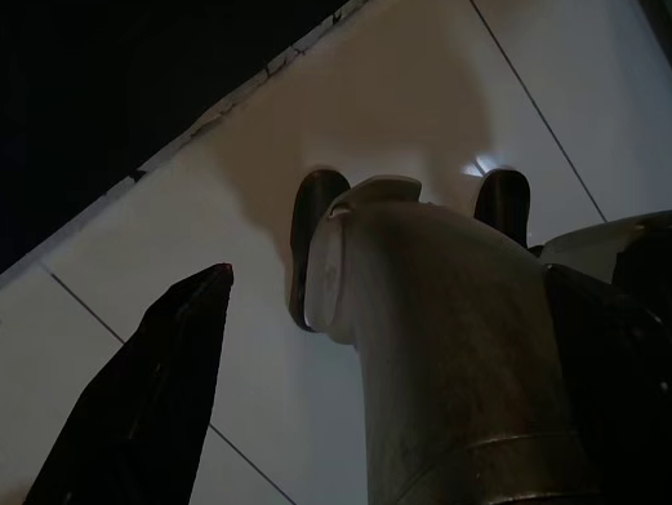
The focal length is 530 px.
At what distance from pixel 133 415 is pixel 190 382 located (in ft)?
0.052

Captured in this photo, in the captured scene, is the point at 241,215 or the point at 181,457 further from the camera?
the point at 241,215

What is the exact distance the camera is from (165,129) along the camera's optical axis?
1.783ft

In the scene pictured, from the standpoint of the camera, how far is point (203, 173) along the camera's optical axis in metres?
0.573

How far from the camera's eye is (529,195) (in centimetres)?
62.4

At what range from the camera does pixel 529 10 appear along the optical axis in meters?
0.609

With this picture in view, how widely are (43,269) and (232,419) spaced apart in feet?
0.886

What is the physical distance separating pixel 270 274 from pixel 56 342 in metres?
0.243

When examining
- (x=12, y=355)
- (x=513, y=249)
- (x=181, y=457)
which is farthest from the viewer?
(x=12, y=355)

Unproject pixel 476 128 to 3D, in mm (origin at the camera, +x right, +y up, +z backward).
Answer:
(172, 152, -624)

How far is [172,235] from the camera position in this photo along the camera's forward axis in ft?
1.912

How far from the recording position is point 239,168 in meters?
0.580

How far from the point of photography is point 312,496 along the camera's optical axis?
0.675 metres

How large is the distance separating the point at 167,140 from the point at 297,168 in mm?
142

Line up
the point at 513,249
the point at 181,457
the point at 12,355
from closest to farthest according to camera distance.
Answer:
the point at 181,457
the point at 513,249
the point at 12,355

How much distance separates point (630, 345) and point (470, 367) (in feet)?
0.144

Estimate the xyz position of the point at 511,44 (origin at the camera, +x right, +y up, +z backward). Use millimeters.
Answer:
(215, 255, -616)

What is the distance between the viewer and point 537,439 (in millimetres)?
101

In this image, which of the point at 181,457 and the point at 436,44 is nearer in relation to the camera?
the point at 181,457

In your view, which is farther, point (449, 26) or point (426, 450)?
point (449, 26)

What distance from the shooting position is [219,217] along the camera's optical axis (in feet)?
1.929

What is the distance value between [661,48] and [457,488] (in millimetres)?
744

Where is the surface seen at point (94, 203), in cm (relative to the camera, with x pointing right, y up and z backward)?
(-25.1, 5.2, -55.2)
